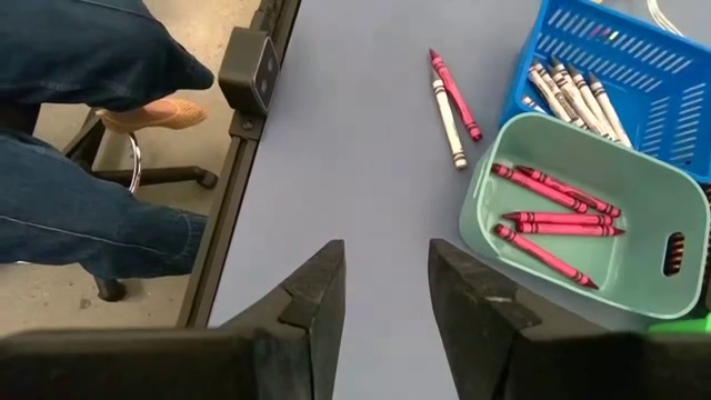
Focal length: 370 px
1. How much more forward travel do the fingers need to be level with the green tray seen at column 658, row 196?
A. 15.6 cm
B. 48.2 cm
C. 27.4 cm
A
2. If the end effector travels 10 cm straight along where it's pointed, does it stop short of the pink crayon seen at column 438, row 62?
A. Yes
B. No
A
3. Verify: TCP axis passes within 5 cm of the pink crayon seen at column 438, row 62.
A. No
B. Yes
A
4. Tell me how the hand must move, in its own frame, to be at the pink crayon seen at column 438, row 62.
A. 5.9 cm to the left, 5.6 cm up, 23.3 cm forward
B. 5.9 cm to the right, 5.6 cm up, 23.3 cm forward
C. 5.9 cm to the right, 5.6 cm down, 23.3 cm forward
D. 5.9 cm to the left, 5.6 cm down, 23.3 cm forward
B
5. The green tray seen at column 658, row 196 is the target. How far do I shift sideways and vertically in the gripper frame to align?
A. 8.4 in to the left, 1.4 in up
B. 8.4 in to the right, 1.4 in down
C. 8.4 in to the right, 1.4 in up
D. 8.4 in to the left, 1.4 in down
B
